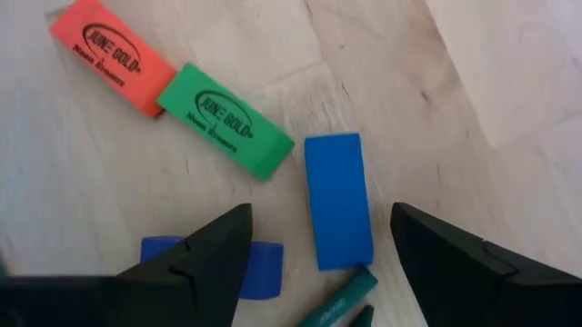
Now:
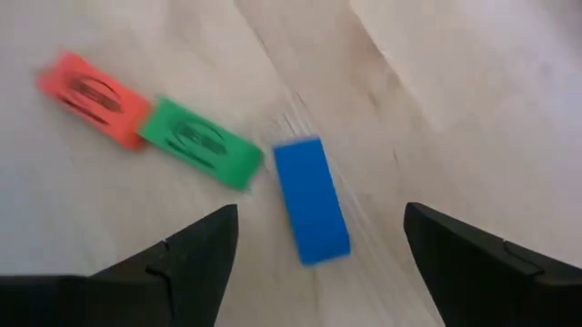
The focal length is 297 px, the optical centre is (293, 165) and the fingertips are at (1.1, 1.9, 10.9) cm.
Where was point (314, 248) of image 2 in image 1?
[333, 255]
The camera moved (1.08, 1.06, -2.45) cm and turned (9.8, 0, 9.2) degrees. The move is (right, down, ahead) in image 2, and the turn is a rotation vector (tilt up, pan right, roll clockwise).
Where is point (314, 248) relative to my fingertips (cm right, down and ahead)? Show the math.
In image 1: (333, 255)
Lens distortion: small
With the camera's turn undone = (333, 255) rotated by (-9.8, 0, -9.2) degrees = (355, 306)
Shift in y = 306 - 248 = 58 px
Pixels from centre = 306 - 165 = 141 px
Depth = (focal length * move down - pixels from centre * move ahead) / shift = (297 * 1.06 - 141 * (-2.45)) / 58 = (314.82 - (-345.45)) / 58 = 660.27 / 58 = 11.4 cm
Right of the camera = (x - centre x) * depth / focal length = (314 - 293) * 11.4 / 297 = 0.8 cm
Down from the camera = (y - centre y) * depth / focal length = (248 - 165) * 11.4 / 297 = 3.2 cm
Offset = (right, down, depth) - fingertips = (0.8, 3.2, 11.4) - (1.1, 1.9, 10.9) = (-0.3, 1.3, 0.5) cm
Between the fingers? maybe
